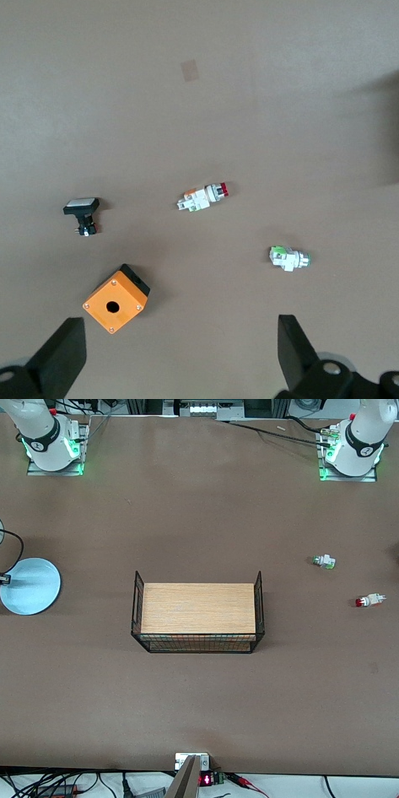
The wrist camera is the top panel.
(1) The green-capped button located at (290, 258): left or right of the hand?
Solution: right
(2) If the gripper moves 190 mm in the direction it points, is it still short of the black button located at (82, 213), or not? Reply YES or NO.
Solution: YES
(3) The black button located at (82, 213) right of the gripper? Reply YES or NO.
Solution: NO
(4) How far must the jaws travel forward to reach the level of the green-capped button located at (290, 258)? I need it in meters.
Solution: 0.373
